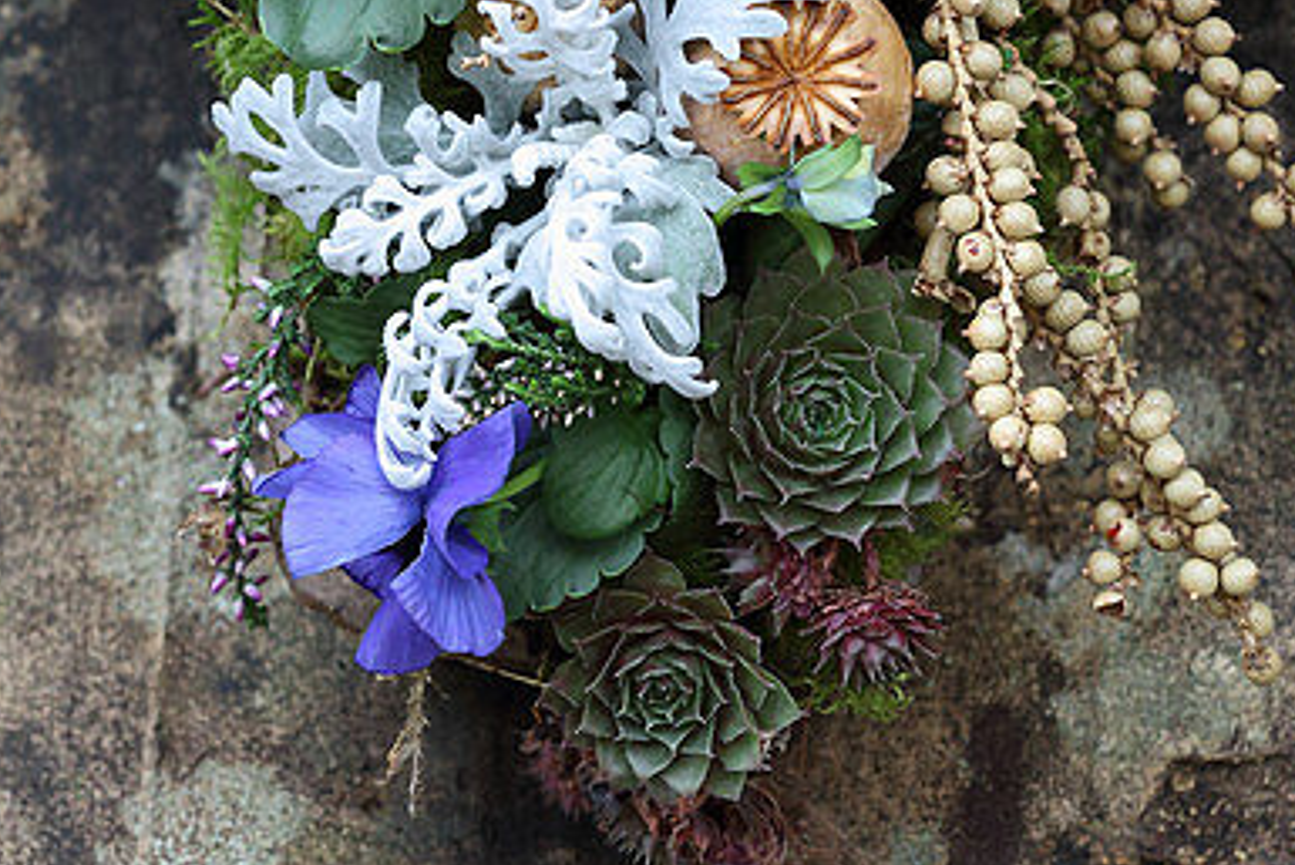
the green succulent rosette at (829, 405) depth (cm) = 69.8
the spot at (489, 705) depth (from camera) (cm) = 80.0
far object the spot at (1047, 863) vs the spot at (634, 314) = spot at (1047, 863)
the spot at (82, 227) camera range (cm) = 83.1
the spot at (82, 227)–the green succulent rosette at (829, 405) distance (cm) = 19.0
